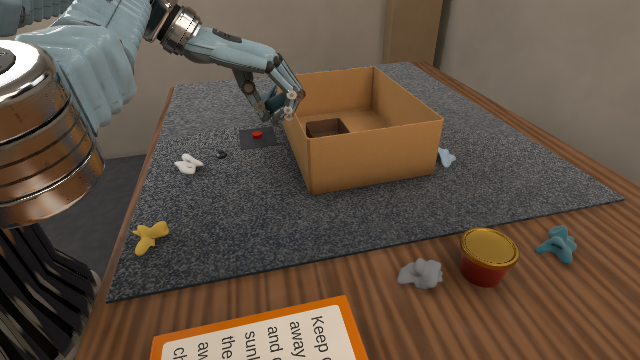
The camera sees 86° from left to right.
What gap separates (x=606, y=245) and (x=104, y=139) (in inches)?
101.17

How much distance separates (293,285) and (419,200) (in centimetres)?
32.8

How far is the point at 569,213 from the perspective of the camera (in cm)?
69.1

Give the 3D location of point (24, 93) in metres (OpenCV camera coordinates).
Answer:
(-0.158, -0.046, 0.184)

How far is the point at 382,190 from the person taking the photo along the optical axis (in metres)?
0.762

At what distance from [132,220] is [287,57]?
1.792 meters

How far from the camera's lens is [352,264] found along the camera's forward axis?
59.8 centimetres

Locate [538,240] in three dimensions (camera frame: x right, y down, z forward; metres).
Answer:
(0.400, 0.111, 0.633)

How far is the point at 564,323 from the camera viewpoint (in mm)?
497

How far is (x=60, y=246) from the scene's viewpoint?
1.673 metres

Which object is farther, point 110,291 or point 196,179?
point 196,179

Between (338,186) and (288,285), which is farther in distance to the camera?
(338,186)

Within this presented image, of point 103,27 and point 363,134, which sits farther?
point 363,134

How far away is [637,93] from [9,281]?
1842 millimetres

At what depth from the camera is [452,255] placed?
60.9 cm

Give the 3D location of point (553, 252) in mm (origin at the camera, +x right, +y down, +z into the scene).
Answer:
(407, 126, 602)

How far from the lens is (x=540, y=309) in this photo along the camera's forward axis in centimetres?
51.7

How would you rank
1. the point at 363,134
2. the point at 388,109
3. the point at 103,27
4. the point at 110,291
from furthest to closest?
the point at 388,109, the point at 363,134, the point at 110,291, the point at 103,27

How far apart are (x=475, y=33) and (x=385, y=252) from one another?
1.888m

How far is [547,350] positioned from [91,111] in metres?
0.591

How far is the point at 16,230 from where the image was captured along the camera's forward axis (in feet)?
2.019

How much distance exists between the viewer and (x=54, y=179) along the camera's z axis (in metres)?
0.214

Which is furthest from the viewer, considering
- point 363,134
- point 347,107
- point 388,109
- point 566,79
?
point 566,79
